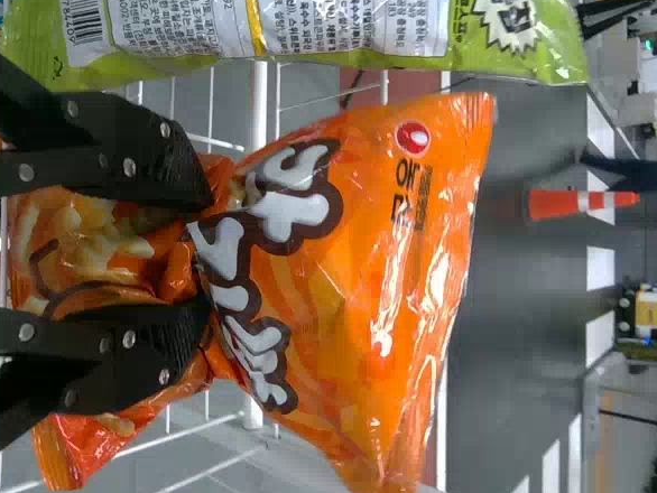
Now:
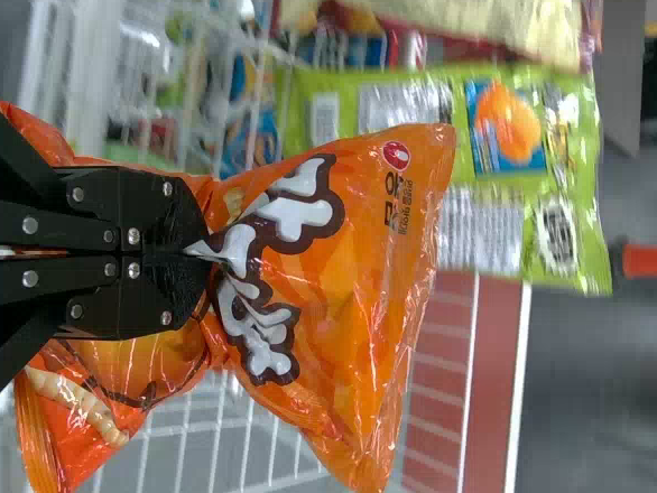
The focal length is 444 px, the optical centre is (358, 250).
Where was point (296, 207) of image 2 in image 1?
moved
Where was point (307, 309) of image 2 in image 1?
moved
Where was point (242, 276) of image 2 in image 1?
moved
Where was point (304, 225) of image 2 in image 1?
moved
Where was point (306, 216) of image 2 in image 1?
moved
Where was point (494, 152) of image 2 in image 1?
out of view
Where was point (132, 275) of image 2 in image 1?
moved
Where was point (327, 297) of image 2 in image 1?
moved
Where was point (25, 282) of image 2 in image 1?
on the gripper
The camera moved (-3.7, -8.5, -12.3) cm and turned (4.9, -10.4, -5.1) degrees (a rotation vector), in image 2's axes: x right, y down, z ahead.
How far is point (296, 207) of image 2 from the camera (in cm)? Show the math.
In image 1: it moved, so can't triangulate
Estimated depth ≈ 14.7 cm
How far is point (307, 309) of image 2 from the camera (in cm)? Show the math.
In image 1: it moved, so can't triangulate
Estimated depth ≈ 14.9 cm
